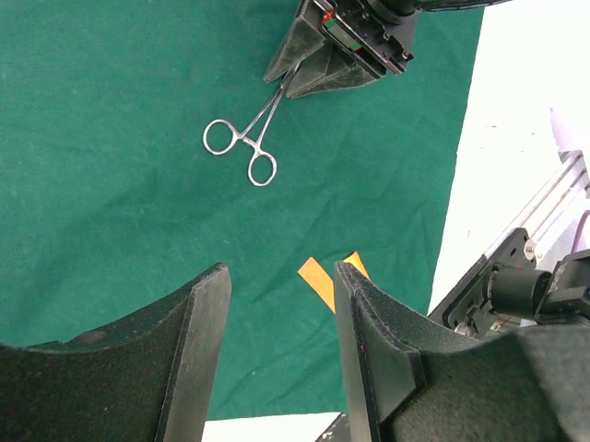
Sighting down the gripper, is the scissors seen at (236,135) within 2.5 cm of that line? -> No.
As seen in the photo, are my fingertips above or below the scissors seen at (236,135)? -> Below.
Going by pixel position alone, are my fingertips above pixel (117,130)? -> No.
